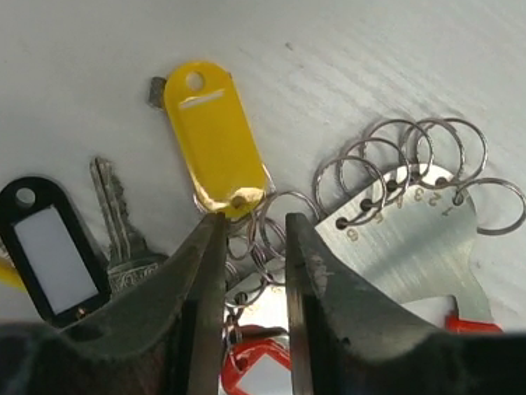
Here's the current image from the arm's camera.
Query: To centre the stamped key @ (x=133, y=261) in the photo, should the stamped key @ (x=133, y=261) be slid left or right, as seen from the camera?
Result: right
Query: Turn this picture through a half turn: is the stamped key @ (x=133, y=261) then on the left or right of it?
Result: right
